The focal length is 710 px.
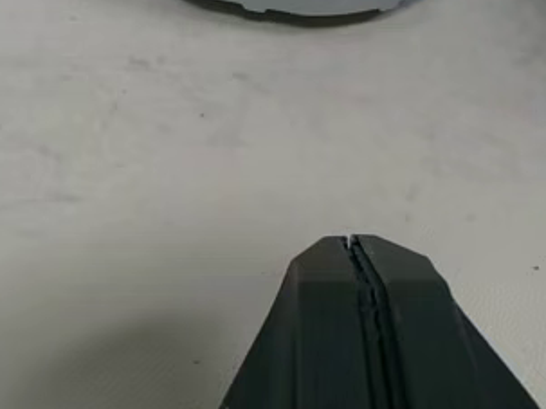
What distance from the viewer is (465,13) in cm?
19.2

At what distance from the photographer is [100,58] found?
0.569ft

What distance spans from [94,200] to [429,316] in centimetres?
8.8

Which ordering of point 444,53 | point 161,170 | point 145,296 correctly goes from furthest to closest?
point 444,53, point 161,170, point 145,296

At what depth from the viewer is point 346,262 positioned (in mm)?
85

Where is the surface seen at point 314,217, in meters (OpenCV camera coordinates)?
(0.008, 0.003, 0.142)

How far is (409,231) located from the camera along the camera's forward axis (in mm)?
141

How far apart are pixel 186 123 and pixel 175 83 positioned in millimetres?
14

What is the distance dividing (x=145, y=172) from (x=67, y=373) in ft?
0.155

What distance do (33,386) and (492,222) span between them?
0.091 m

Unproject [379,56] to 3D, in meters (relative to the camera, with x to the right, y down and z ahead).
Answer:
(0.027, -0.037, 0.178)

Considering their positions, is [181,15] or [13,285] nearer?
[13,285]

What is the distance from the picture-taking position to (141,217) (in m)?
0.141

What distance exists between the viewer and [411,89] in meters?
0.170

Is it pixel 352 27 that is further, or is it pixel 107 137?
pixel 352 27

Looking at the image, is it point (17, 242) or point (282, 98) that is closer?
point (17, 242)

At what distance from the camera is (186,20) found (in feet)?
0.608

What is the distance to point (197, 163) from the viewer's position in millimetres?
151

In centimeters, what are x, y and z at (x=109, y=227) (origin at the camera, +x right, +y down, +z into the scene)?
(-3.2, 0.5, 13.9)

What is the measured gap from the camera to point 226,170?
0.492 ft

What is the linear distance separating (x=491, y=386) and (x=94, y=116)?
11.7 cm

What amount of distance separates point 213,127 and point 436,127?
0.051 meters

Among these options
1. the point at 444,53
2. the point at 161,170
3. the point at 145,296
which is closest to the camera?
the point at 145,296
